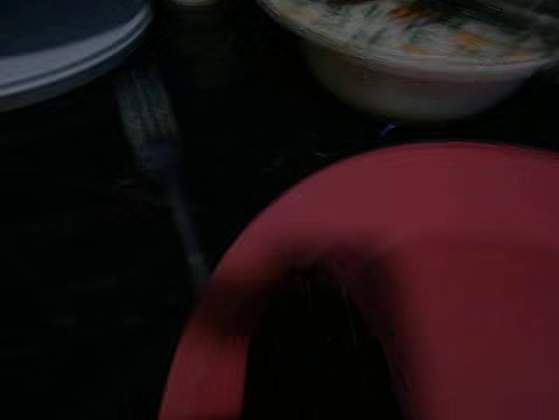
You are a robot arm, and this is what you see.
The distance between the lens and point (134, 109) is 8.0 in.
Point (290, 173) appears at a camera distance of 6.9 in.
Point (257, 283) sits 4.4 in from the camera.
Point (400, 329) has a depth from the camera of 4.5 in.
The real-world distance between point (257, 283) and point (391, 49) is approximately 5.0 in.
Point (483, 340) lies at roughly 4.5 in from the camera.
Going straight from point (400, 329) to point (290, 173) covers 3.5 in.
A straight line from point (348, 64) to point (483, 340) would be 5.2 in long.
